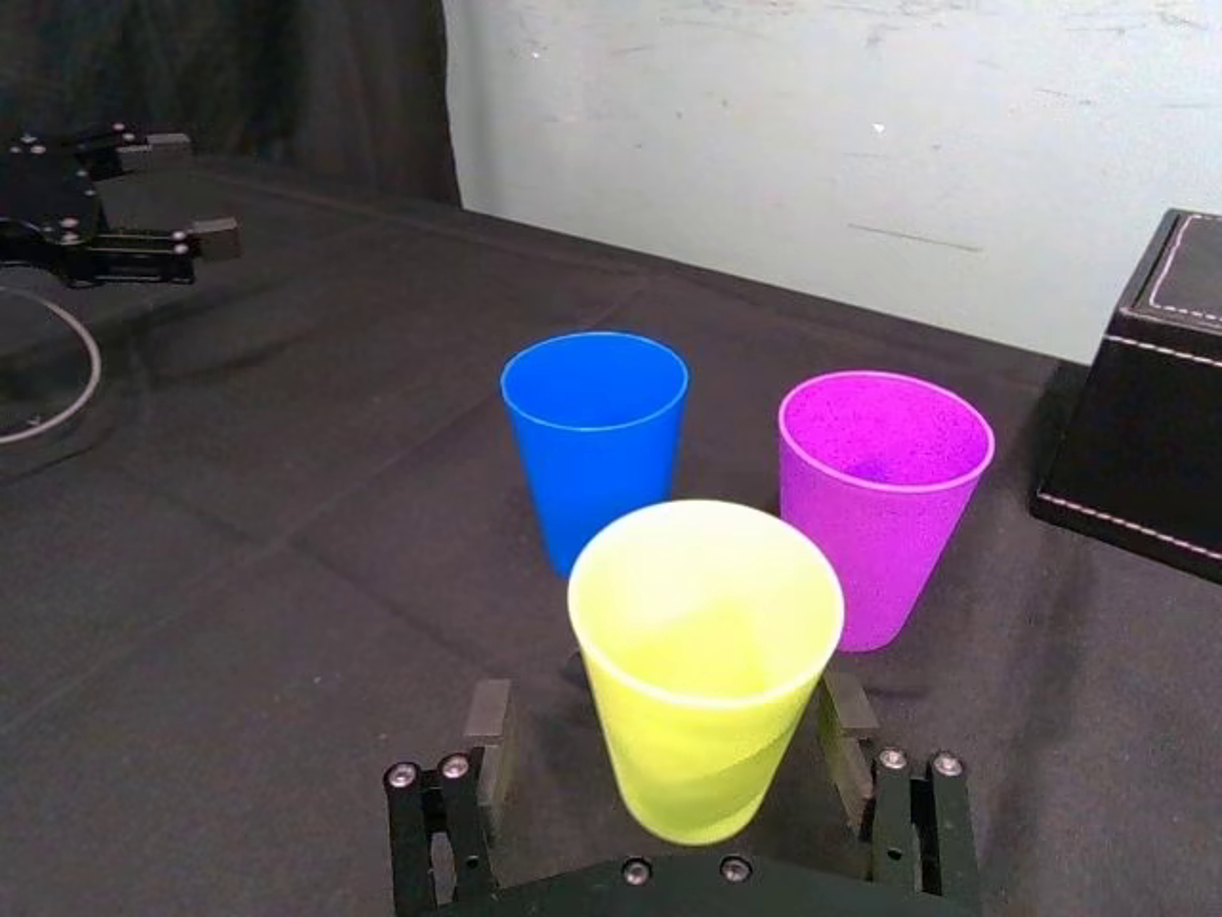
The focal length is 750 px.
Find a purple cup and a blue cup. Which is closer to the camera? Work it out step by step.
Purple cup: at (884, 449), depth ≈ 26.5 cm
Blue cup: at (596, 396), depth ≈ 29.5 cm
Depths: 26.5 < 29.5
Closer to the camera: purple cup
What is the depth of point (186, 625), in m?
0.277
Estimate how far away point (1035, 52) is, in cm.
56.1
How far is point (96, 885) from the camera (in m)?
0.204
